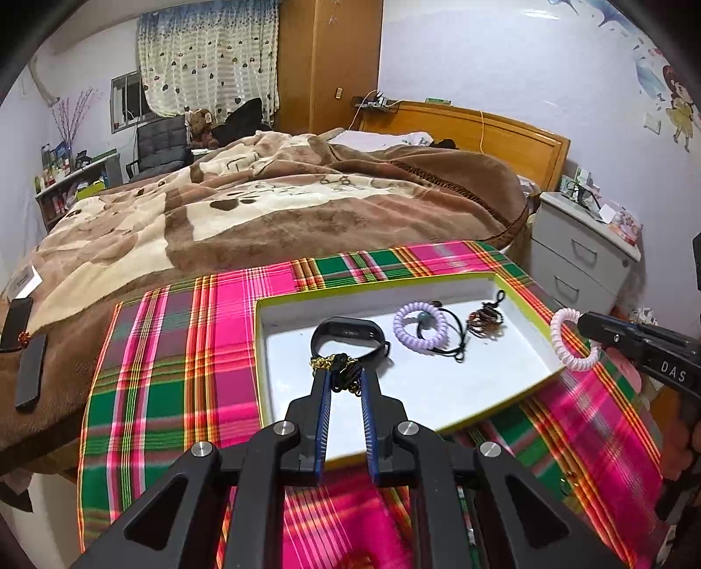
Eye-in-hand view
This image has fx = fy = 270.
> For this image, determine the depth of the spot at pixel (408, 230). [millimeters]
~562 millimeters
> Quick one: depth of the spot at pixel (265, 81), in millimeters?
~1681 millimeters
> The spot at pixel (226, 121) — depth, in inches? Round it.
~69 inches
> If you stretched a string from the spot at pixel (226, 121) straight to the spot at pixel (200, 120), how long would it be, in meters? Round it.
~0.25 meters
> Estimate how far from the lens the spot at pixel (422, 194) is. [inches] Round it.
~31 inches
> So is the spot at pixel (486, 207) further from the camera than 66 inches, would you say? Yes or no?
no
